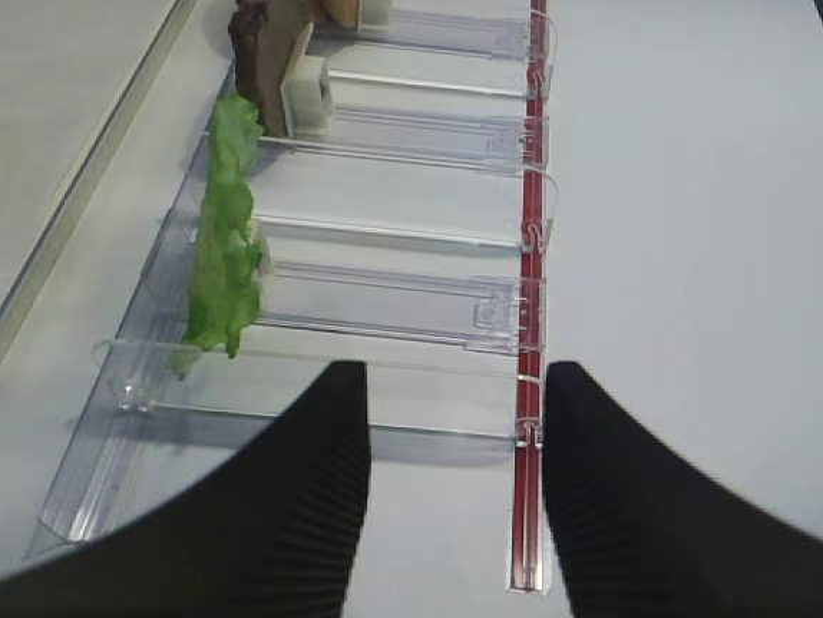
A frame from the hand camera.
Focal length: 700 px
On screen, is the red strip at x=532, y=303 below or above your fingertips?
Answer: above
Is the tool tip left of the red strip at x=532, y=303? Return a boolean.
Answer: true
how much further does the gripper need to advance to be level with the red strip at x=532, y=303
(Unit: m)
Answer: 0.204 metres
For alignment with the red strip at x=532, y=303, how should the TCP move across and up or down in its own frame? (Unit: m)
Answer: right 0.037 metres / down 0.081 metres
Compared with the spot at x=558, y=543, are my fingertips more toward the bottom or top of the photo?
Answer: top
